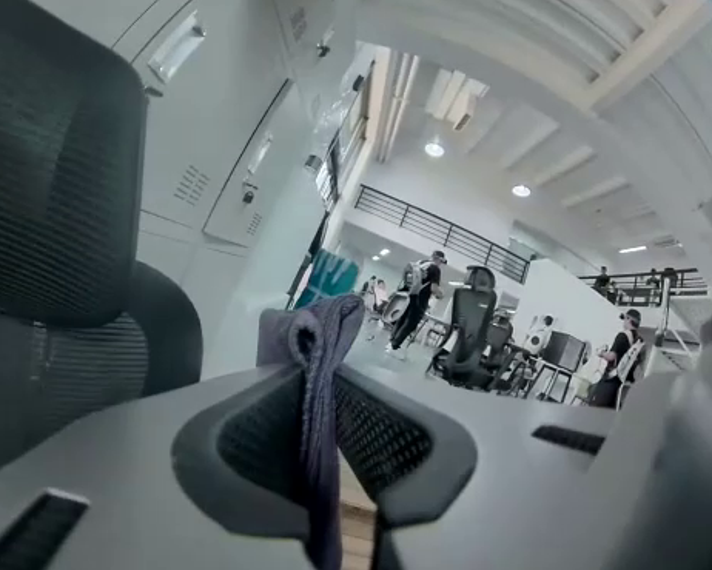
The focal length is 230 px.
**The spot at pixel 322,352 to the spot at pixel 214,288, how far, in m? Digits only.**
0.604

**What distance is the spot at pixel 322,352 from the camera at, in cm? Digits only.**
9.8

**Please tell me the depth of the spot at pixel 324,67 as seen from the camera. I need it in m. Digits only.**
0.539

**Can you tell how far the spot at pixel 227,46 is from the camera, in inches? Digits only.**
8.6

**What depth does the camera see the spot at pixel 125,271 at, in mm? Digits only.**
79

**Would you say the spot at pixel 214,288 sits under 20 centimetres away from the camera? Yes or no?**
no

